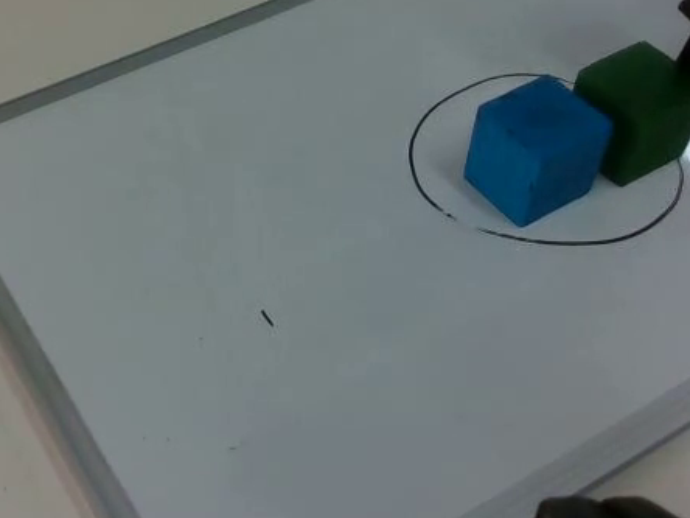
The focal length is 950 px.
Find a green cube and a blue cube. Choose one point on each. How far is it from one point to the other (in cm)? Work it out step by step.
Green cube: at (655, 101), depth ≈ 49.5 cm
Blue cube: at (540, 139), depth ≈ 48.2 cm
Difference in the image plane ≈ 6.6 cm
Depth difference = 49.5 - 48.2 = 1.3 cm
Straight-line distance = sqrt(difference in the image plane^2 + depth difference^2) = sqrt(6.6^2 + 1.3^2) = 6.7 cm
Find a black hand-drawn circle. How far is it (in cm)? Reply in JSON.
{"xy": [505, 77], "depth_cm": 59.9}
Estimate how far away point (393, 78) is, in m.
0.60
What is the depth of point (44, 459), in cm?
44.0
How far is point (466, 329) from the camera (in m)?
0.47
